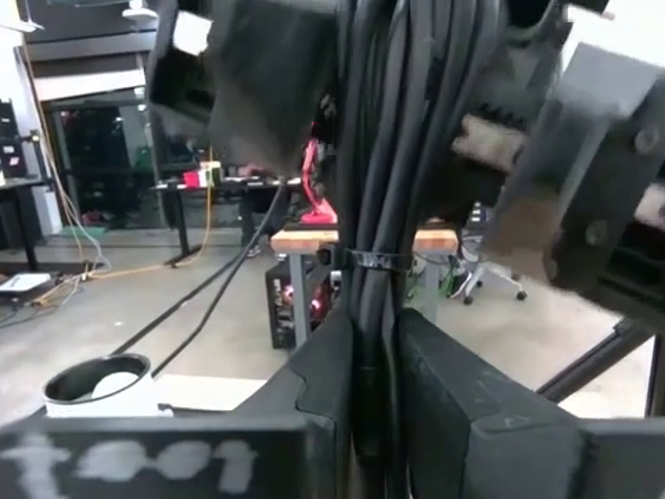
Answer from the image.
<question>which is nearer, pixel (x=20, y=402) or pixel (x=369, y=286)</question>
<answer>pixel (x=369, y=286)</answer>
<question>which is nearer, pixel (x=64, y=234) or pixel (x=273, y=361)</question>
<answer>pixel (x=273, y=361)</answer>
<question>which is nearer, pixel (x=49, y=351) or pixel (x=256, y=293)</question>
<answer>pixel (x=49, y=351)</answer>
